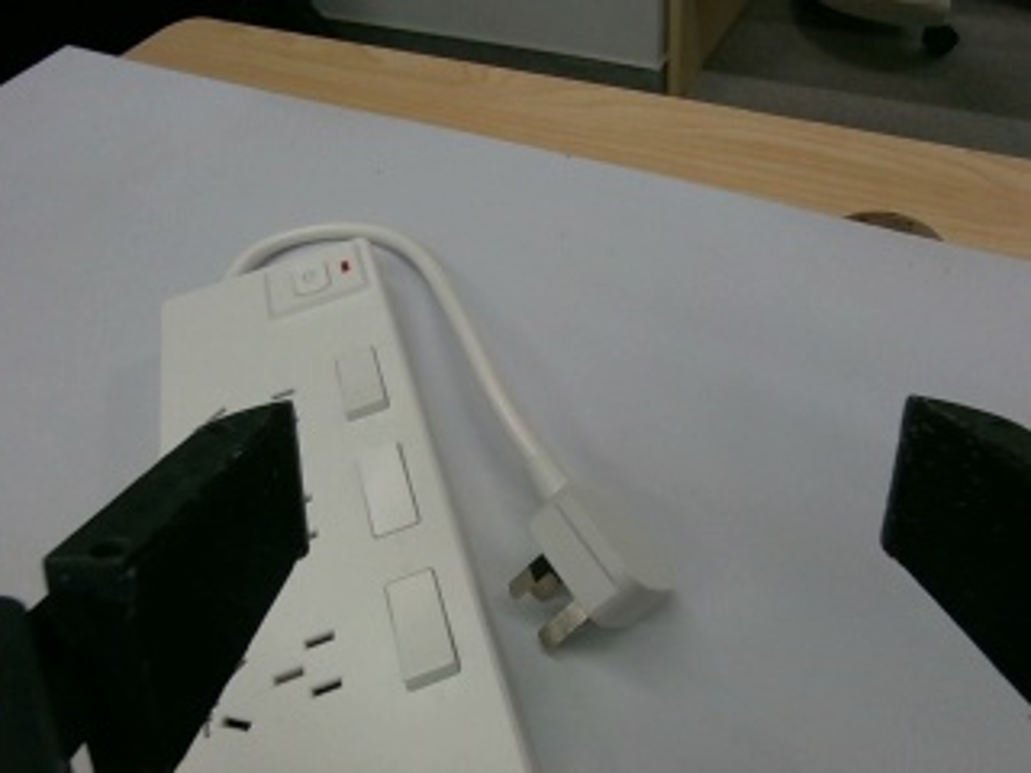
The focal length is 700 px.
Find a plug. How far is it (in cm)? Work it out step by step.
Pixel: (597, 568)
Endpoints: (532, 531), (626, 624)
Apparent span = √((626 − 532)² + (624 − 531)²) = 132 px
True span ≈ 3.3 cm
Distance = focal length × true span / apparent span = 700 × 3.3 / 132 = 17.5 cm
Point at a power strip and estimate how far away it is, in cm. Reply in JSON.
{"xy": [365, 687], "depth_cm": 17.2}
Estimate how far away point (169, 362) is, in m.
0.253
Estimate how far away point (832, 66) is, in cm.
143.3
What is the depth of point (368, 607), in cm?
18.5
